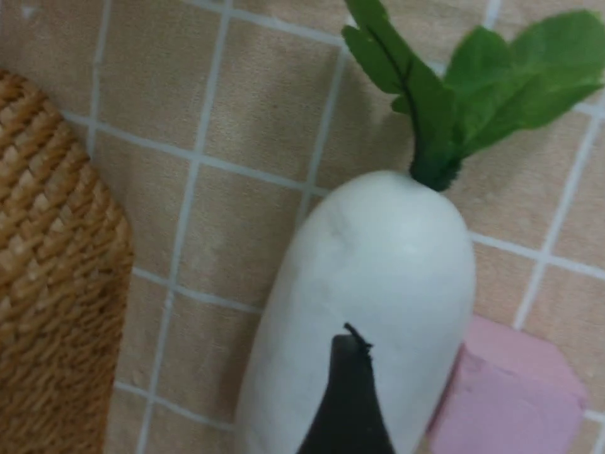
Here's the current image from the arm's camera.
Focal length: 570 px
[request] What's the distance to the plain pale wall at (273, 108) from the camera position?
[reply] The camera can't see the plain pale wall from here.
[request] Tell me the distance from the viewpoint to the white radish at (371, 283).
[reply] It's 5.7 inches away.
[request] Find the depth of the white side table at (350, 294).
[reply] I don't see the white side table anywhere in the frame.
